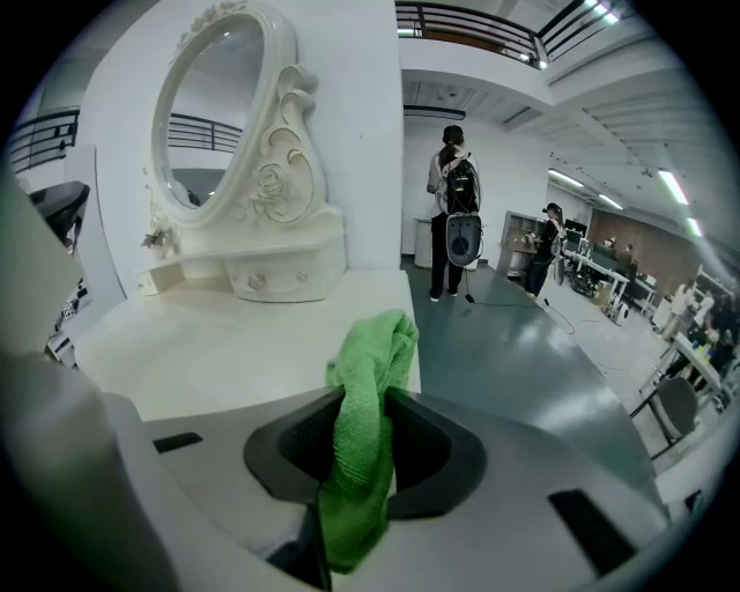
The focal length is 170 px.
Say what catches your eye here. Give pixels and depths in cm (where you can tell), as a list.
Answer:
- tabletop [207, 348]
- cloth [367, 417]: 7.9 cm

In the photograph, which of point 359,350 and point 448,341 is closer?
point 359,350

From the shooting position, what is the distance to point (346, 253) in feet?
1.16

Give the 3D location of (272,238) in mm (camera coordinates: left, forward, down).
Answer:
(203, 317, -125)

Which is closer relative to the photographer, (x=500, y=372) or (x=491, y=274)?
(x=500, y=372)

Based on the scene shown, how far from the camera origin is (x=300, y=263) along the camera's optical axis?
0.712 feet

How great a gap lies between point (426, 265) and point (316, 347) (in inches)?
108.86

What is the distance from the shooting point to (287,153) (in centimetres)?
23.3

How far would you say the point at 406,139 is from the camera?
6.724 feet

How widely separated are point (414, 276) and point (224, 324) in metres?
2.42

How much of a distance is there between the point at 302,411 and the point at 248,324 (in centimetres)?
19.8

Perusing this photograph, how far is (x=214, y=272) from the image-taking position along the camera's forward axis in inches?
14.80

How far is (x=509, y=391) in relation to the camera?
37.87 inches

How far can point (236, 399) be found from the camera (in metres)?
0.12

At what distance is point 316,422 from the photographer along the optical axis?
0.07m

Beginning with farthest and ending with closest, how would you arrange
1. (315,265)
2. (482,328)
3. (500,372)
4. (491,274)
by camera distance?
(491,274) > (482,328) > (500,372) > (315,265)

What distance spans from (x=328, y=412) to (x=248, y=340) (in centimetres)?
16.5

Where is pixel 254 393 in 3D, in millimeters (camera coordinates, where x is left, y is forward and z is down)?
(102, 125, 83)
